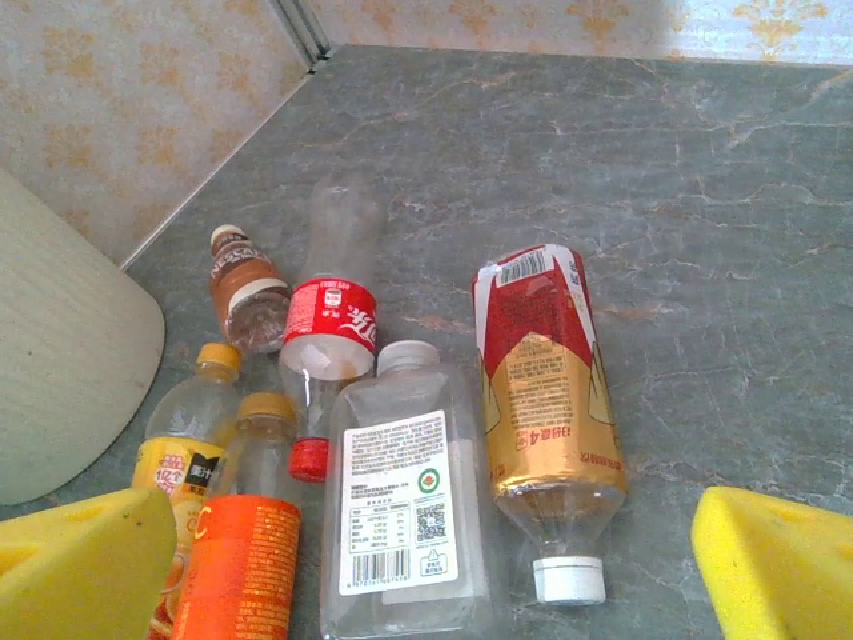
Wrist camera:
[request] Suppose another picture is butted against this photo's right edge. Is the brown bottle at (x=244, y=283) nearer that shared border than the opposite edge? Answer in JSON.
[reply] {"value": "no"}
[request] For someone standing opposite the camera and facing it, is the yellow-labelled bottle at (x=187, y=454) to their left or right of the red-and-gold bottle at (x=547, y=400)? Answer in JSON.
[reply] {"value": "right"}
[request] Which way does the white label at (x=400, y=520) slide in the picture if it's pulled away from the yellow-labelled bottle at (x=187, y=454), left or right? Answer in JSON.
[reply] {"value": "right"}
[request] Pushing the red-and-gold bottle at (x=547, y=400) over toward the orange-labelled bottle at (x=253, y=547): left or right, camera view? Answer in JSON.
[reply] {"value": "left"}
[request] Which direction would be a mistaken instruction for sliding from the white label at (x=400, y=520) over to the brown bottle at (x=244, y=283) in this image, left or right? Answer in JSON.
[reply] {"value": "right"}
